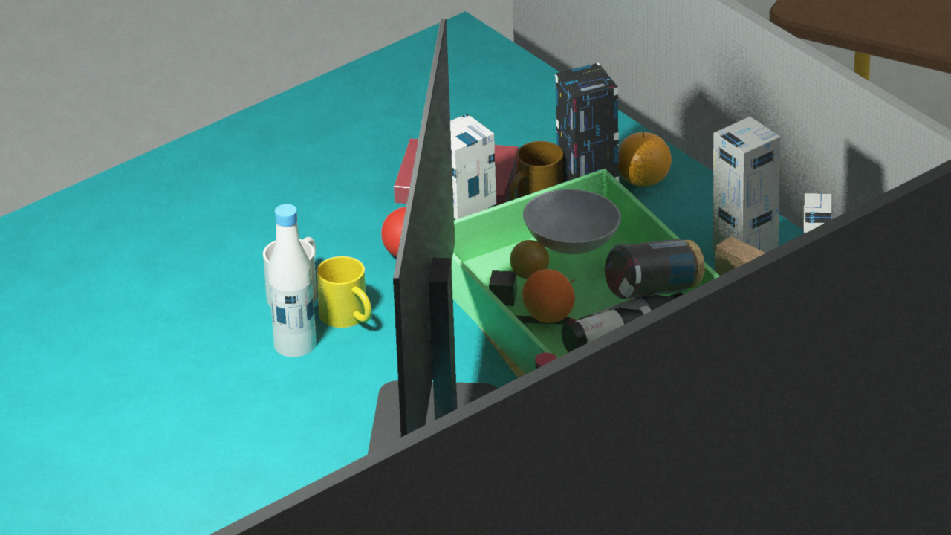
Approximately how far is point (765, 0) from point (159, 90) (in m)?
1.169

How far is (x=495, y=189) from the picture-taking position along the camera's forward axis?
18.515 ft

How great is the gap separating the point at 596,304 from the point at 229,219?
23.11 inches

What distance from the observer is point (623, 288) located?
17.777 feet

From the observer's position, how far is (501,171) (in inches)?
227.78

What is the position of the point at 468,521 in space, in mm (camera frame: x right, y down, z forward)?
(-8, 305, 4650)

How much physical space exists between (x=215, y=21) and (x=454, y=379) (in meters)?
2.262

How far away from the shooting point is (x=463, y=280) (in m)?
5.523

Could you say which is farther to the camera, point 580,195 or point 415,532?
point 580,195

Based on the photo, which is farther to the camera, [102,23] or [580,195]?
[102,23]

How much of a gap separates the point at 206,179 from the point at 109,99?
4.524 feet

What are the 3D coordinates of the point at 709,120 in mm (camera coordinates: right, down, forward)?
(359, -225, 5970)

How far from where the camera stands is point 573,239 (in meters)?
5.596

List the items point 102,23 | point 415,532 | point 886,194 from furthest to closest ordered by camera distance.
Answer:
point 102,23
point 886,194
point 415,532

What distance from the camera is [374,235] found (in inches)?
224.89

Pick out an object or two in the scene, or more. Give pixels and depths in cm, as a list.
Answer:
- box (747, 185): 552.4 cm
- ball (528, 258): 552.2 cm

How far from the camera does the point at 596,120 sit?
5669 millimetres

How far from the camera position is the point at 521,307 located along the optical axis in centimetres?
555.2
